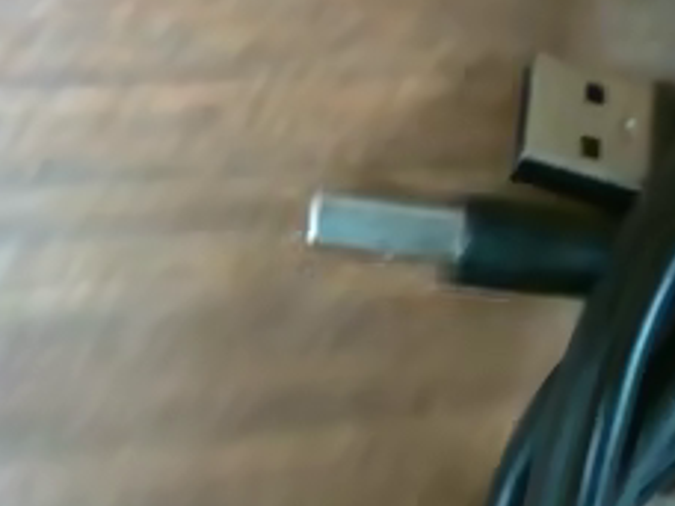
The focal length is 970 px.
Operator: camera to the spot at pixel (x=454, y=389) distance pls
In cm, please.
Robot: About 9.6 cm.
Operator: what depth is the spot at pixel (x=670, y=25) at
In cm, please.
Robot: About 9.1 cm.
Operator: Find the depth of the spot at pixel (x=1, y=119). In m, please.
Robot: About 0.089 m.
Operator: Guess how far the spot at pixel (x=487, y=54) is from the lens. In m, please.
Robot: About 0.091 m.
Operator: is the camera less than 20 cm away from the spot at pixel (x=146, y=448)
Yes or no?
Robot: Yes.
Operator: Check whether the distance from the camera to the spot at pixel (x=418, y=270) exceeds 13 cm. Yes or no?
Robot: No.
